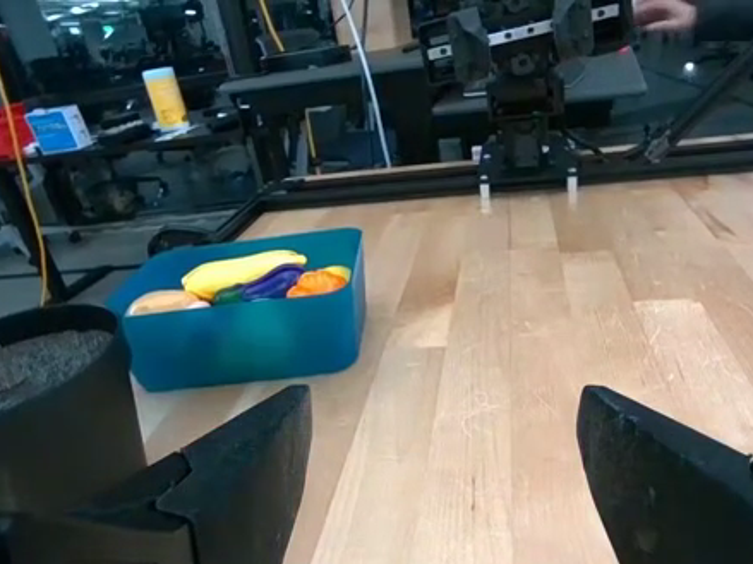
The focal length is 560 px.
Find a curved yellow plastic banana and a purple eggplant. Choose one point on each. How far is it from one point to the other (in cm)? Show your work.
Curved yellow plastic banana: at (227, 273), depth ≈ 44.0 cm
Purple eggplant: at (287, 276), depth ≈ 43.1 cm
Gap in the image plane ≈ 5.0 cm
Depth gap = 44.0 − 43.1 = 0.9 cm
Distance = √(gap in the image plane² + depth gap²) = √(5.0² + 0.9²) = 5.1 cm
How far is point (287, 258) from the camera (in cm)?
45.3
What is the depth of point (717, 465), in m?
0.07
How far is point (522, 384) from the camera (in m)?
0.36
